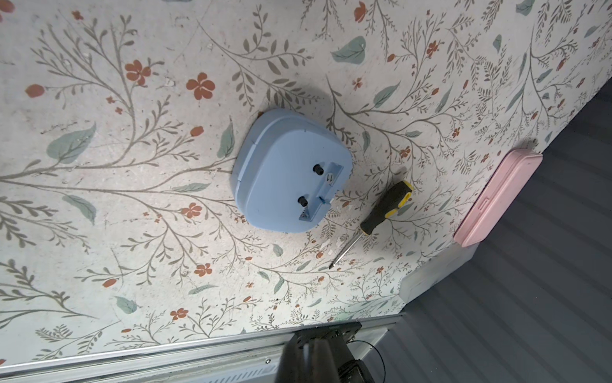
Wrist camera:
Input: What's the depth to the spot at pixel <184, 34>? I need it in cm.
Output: Depth: 15.7 centimetres.
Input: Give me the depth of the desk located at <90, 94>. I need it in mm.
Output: Looks like 149 millimetres.
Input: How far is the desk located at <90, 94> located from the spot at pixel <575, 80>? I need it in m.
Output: Roughly 0.641 metres in a straight line.
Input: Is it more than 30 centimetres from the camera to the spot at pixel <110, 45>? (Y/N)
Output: N.
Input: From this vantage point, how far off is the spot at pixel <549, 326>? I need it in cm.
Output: It's roughly 50.9 centimetres from the lens.
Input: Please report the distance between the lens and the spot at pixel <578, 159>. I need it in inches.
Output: Close to 21.5 inches.
